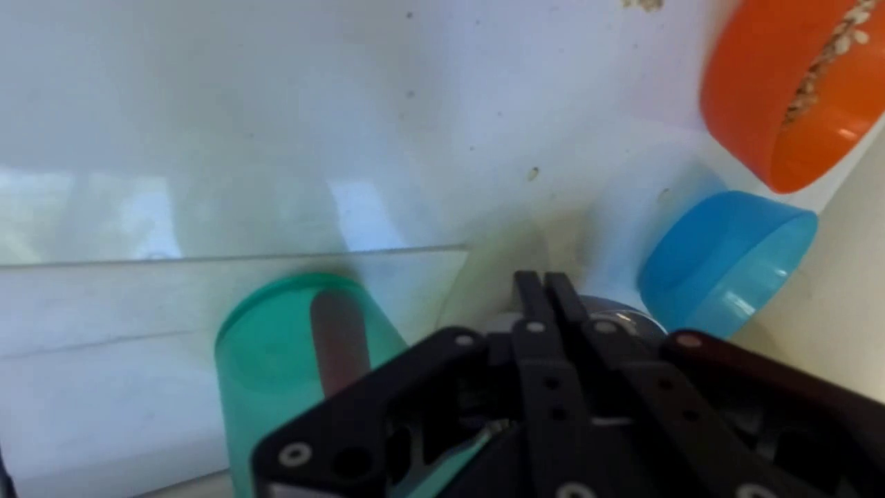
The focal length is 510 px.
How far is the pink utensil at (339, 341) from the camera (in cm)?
17.3
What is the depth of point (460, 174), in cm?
20.3
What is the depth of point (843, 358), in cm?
52.3
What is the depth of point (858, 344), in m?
0.51
